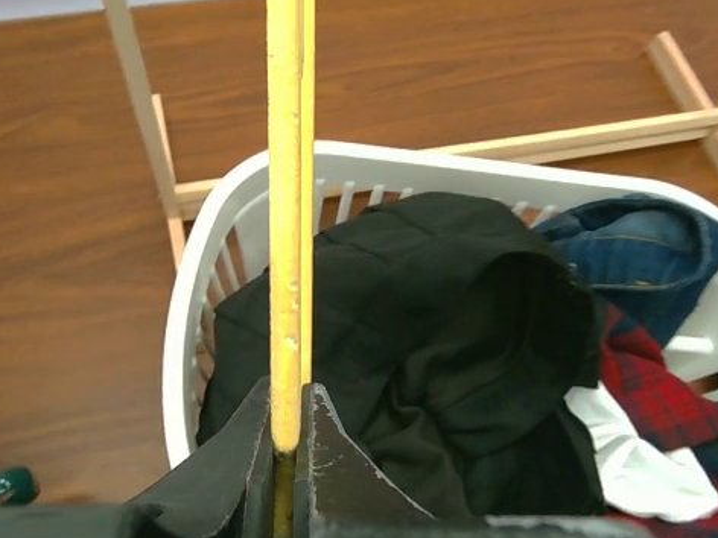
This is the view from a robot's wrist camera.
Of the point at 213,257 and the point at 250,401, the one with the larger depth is the point at 213,257.
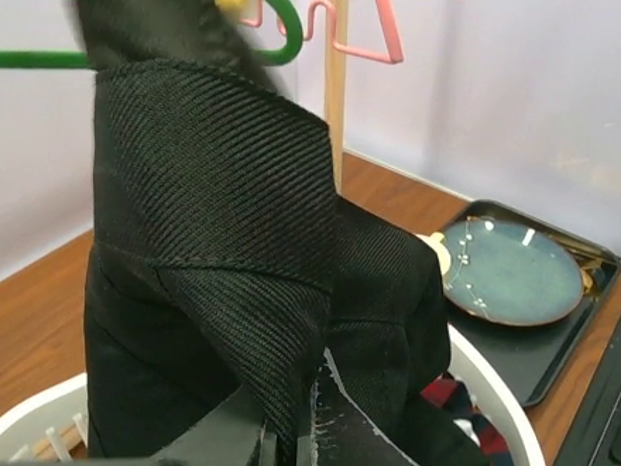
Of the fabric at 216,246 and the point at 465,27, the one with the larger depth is the point at 465,27.
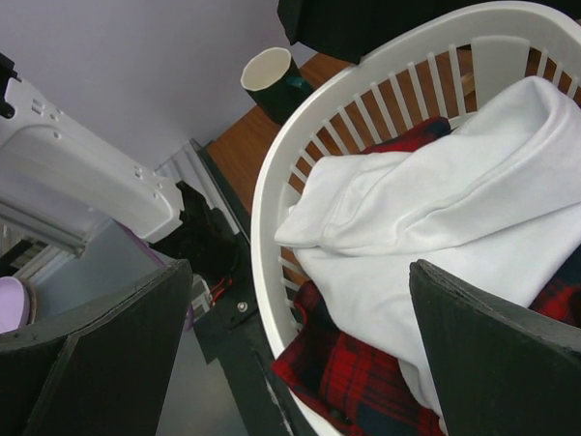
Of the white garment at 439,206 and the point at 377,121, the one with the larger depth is the point at 377,121.
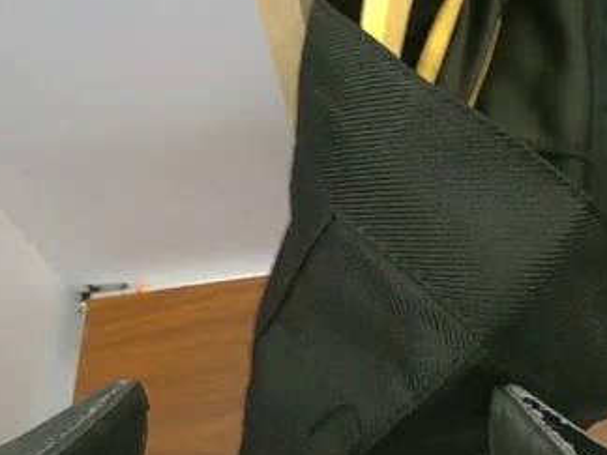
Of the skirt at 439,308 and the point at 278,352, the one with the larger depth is the point at 278,352.
